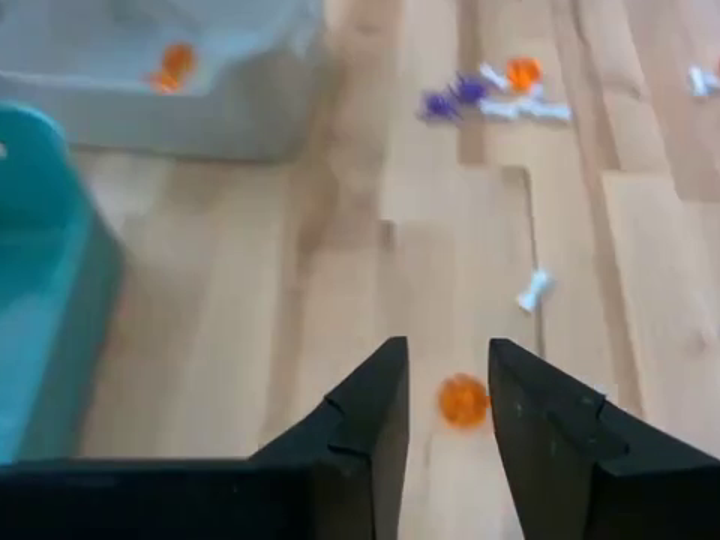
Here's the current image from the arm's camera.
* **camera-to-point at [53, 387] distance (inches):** 8
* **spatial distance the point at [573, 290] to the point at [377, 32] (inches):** 10
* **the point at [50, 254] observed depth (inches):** 11
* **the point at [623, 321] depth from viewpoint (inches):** 9
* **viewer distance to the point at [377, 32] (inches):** 14
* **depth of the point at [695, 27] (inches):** 14
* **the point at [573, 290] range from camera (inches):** 10
